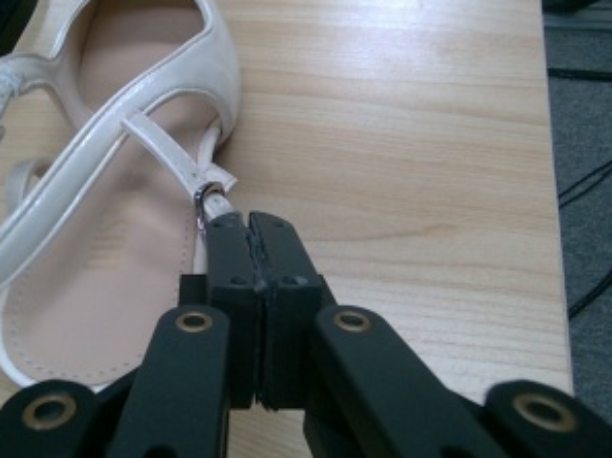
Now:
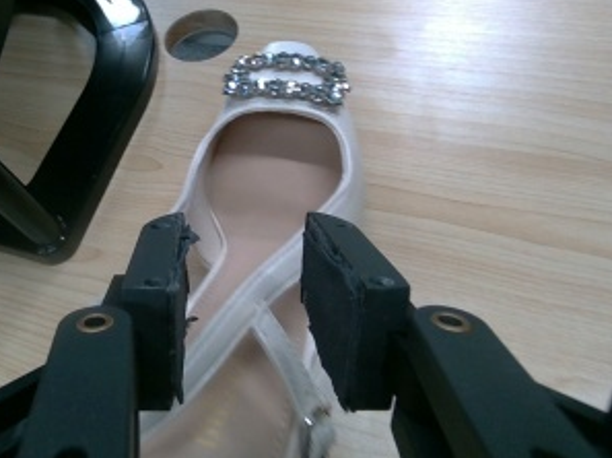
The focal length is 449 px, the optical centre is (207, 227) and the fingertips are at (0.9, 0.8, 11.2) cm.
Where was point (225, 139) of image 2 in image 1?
[94, 25]
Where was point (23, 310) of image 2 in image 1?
out of view
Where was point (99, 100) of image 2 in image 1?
out of view
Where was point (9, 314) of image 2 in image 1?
out of view
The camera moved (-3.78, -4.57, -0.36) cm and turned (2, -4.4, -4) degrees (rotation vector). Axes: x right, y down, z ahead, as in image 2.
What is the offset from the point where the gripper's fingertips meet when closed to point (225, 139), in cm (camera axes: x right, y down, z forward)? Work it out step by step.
Same point in image 1: (94, 25)
Lens distortion: small
Without the rotation = (94, 25) rotated by (-2, 4.4, 4) degrees = (145, 40)
Shift in y = 40 - 139 = -99 px
Pixels from centre = 40 - 227 = -187 px
Depth = (focal length * move down - pixels from centre * move ahead) / shift = (449 * (-4.57) - (-187) * (-0.36)) / (-99) = (-2051.93 - 67.32) / (-99) = -2119.25 / (-99) = 21.4 cm
Right of the camera = (x - centre x) * depth / focal length = (225 - 207) * 21.4 / 449 = 0.9 cm
Down from the camera = (y - centre y) * depth / focal length = (139 - 227) * 21.4 / 449 = -4.2 cm
Offset = (right, down, depth) - fingertips = (0.9, -4.2, 21.4) - (0.9, 0.8, 11.2) = (0.0, -5.0, 10.2) cm
Between the fingers? no
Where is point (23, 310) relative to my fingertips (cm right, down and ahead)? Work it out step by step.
Same point in image 1: out of view, so can't triangulate
Estimated depth: about 22.2 cm
Right of the camera = (x - centre x) * depth / focal length = (23 - 207) * 22.2 / 449 = -9.1 cm
Down from the camera = (y - centre y) * depth / focal length = (310 - 227) * 22.2 / 449 = 4.1 cm
Offset = (right, down, depth) - fingertips = (-9.1, 4.1, 22.2) - (0.9, 0.8, 11.2) = (-10.0, 3.3, 11.0) cm
Between the fingers? no
